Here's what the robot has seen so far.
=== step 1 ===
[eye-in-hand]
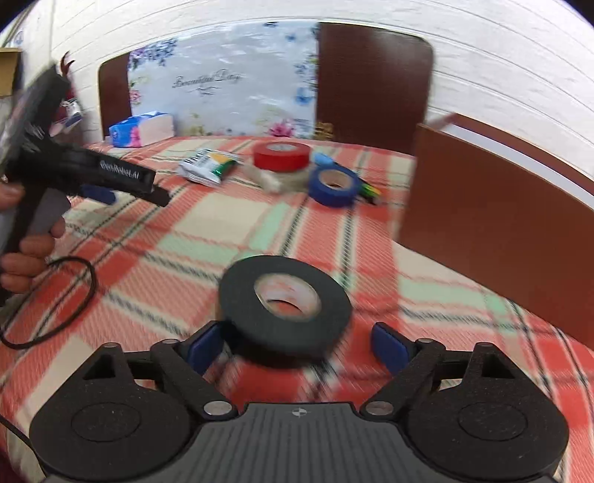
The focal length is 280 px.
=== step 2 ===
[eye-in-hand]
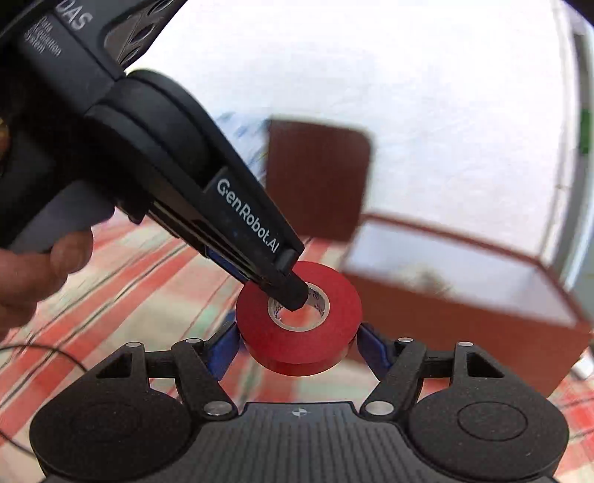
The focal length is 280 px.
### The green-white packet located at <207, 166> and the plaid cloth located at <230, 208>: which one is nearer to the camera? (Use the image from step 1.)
The closer one is the plaid cloth.

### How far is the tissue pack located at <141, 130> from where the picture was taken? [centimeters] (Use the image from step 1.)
I'd estimate 46.4 cm.

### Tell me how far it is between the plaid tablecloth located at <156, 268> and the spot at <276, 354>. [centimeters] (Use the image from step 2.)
35.2 cm

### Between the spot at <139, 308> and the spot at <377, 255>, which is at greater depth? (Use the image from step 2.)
The spot at <377, 255>.

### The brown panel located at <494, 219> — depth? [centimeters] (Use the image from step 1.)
It's 17.2 cm away.

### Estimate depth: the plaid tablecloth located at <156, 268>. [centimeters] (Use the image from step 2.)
Close to 39.0 cm.

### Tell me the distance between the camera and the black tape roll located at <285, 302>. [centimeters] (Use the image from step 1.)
Maybe 14.1 cm.

